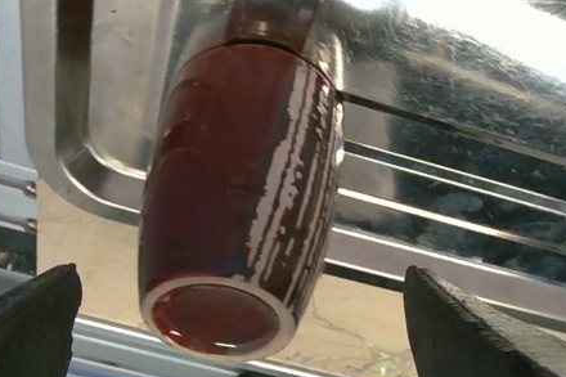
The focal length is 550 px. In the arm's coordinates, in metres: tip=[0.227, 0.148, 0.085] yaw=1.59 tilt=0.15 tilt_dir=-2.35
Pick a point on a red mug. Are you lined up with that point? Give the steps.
Red mug: pixel (241, 184)
Spot straight below the gripper: (241, 279)
Gap right in the image ≈ -0.002 m
Gap up in the image ≈ 0.021 m
Image right, in the arm's axes = (cos(yaw), sin(yaw)) = (cos(1.59), sin(1.59)) = (-0.019, 1.000)
Image up, in the arm's axes = (-sin(yaw), cos(yaw)) = (-1.000, -0.019)
Move = gap right × image right + gap up × image up = -0.002 × (-0.019, 1.000) + 0.021 × (-1.000, -0.019) = (-0.021, -0.002) m
Goal = tip + move = (0.227, 0.148) + (-0.021, -0.002) = (0.206, 0.146) m
Distance to move = √((-0.021)² + (-0.002)²) = 0.021 m
Lined up (within 0.02 m)? 0.021 ≥ 0.02, so no
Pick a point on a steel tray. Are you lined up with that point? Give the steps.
Steel tray: pixel (556, 28)
Spot straight below the gripper: (241, 279)
Gap right in the image ≈ 0.089 m
Gap up in the image ≈ 0.041 m
Image right, in the arm's axes = (cos(yaw), sin(yaw)) = (cos(1.59), sin(1.59)) = (-0.019, 1.000)
Image up, in the arm's axes = (-sin(yaw), cos(yaw)) = (-1.000, -0.019)
Move = gap right × image right + gap up × image up = 0.089 × (-0.019, 1.000) + 0.041 × (-1.000, -0.019) = (-0.043, 0.088) m
Goal = tip + move = (0.227, 0.148) + (-0.043, 0.088) = (0.184, 0.236) m
Distance to move = √((-0.043)² + 0.088²) = 0.098 m
Lined up (within 0.02 m)? 0.098 ≥ 0.02, so no
